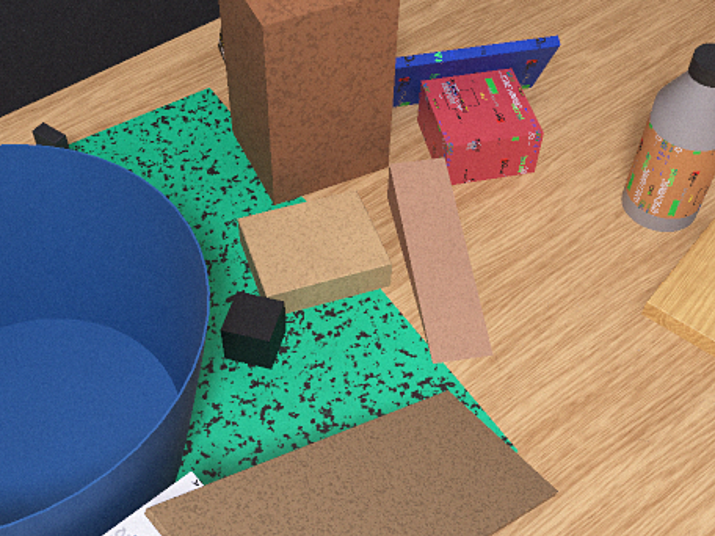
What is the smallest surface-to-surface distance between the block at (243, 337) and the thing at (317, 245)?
6 millimeters.

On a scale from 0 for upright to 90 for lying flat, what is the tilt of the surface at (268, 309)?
90°.

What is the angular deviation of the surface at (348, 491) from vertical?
60°.

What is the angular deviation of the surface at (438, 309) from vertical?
77°.

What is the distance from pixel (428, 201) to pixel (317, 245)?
91 millimeters.

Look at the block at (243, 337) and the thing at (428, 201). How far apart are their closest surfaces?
94 millimeters.

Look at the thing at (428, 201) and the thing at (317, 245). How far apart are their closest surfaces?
15 millimeters.

